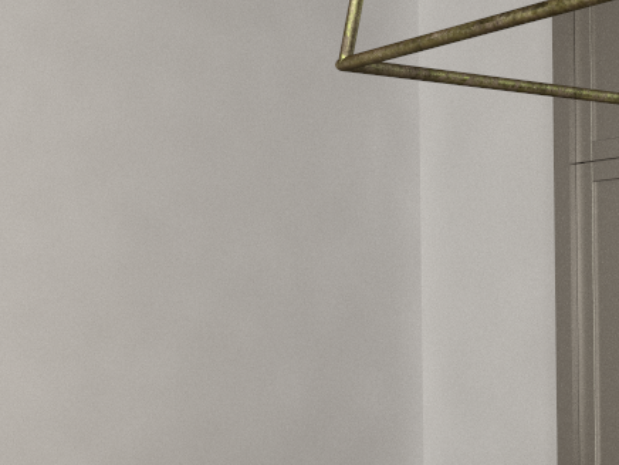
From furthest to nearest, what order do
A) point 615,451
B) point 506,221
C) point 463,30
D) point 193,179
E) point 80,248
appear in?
point 506,221 > point 193,179 > point 80,248 > point 615,451 > point 463,30

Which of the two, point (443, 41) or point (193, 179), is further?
point (193, 179)

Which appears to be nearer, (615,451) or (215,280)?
(615,451)

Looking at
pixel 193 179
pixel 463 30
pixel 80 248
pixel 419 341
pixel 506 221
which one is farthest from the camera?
pixel 419 341

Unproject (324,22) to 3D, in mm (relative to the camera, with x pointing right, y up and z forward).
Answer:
(41, 640, 3925)

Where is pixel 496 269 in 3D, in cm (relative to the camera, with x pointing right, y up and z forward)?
(56, -11, 386)

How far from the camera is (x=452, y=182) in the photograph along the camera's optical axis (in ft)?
13.2

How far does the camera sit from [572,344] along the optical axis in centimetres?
294

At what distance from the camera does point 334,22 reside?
3.95 m

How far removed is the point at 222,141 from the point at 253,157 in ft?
0.38

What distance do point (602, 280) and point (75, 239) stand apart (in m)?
1.36

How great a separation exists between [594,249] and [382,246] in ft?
3.81

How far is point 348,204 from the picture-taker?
12.9 feet

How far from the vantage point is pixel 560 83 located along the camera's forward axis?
9.83 ft

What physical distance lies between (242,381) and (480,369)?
0.75m

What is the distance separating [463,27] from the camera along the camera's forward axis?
55cm

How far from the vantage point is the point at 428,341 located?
4077mm

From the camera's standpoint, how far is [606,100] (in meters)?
0.74

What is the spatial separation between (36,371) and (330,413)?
1003mm

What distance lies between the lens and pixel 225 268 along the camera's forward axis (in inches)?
143

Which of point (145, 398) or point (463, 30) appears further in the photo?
point (145, 398)

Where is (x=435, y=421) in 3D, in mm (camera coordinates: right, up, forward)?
(398, -602, 4038)

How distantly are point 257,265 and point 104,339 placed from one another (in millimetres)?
558
